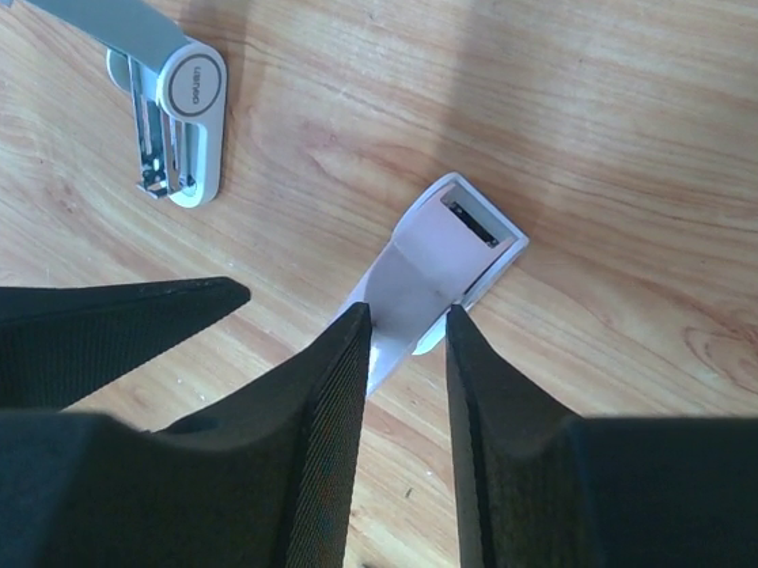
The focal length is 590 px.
how far forward must the claw go to be level with the small stapler at pixel x=166, y=68
Tell me briefly.
Answer: 7.1 cm along the approach axis.
For the small stapler at pixel x=166, y=68, what's the left/right correction for the gripper? Tell me briefly.
Answer: Roughly 7.4 cm to the left for the small stapler at pixel x=166, y=68.
